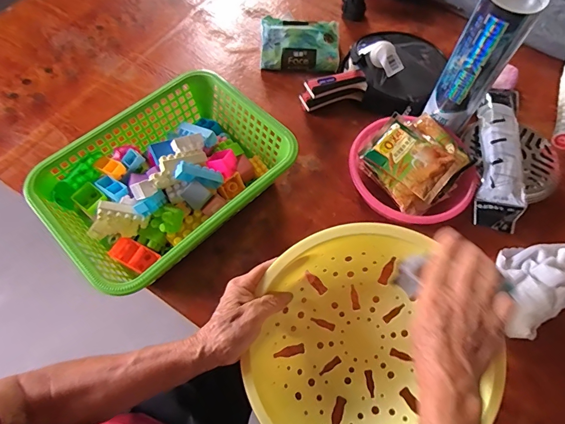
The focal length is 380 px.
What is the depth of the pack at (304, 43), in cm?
65.9
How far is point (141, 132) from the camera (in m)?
0.47
